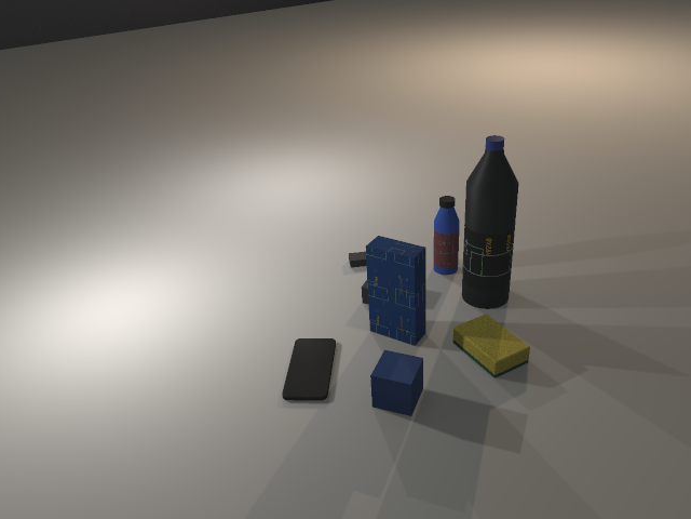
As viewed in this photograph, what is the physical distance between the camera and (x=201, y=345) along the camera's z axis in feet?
3.560

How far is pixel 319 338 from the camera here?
1.066 meters

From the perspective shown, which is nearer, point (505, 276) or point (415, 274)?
point (415, 274)

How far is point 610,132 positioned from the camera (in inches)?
73.90

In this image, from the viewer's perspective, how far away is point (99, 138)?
2.112 m

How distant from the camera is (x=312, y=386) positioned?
96.3cm

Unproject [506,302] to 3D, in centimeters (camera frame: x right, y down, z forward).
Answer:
(30.1, 8.0, 113.8)

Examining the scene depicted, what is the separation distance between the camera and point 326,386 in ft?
3.151

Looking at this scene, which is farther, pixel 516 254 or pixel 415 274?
pixel 516 254

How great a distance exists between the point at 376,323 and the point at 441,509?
372 millimetres

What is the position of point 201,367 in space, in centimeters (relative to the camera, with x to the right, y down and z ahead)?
(-24.1, 18.0, 103.4)

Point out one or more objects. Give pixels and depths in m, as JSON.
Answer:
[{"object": "sponge", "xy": [491, 345], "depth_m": 0.981}, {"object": "bottle", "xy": [446, 237], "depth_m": 1.189}, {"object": "phone", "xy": [310, 370], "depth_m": 0.996}]

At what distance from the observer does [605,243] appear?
1.299 meters

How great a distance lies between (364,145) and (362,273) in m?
0.751

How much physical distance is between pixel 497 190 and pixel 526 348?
10.24 inches

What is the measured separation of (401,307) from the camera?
40.17 inches

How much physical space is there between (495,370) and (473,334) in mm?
76

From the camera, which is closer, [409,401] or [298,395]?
[409,401]
